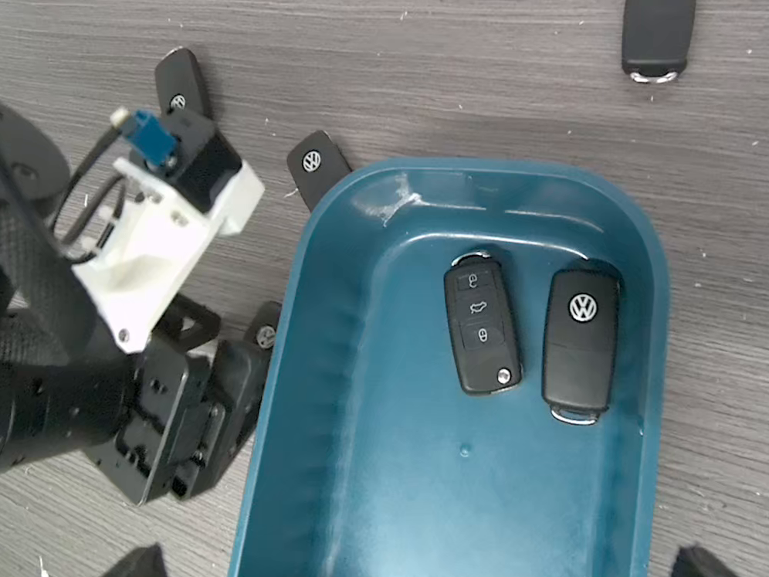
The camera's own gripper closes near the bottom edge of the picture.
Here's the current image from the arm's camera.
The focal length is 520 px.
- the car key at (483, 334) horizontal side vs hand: right
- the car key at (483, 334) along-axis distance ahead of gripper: 15.8 cm
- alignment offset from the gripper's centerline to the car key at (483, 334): right 2.3 cm, then down 5.4 cm
